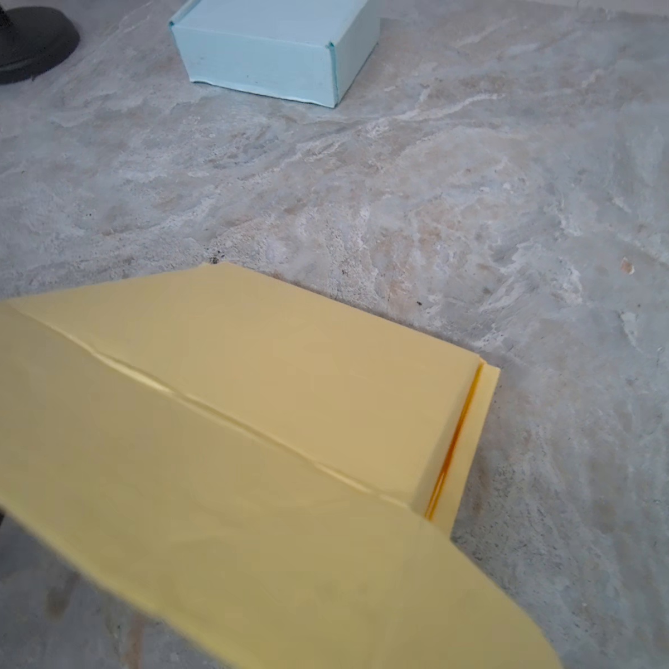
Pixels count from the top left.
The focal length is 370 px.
(1) Which way should you move, and how far in each direction, so you point directly at the finished light blue paper box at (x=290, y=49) (cm)?
Solution: left by 5.5 cm, then up by 15.9 cm
(2) The finished light blue paper box — how far ahead of the fingertips along the approach axis (cm)?
Solution: 30.8 cm
